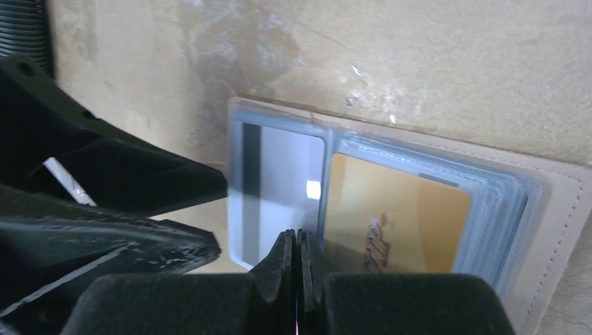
left/right shift for the gold card	3.6 cm right
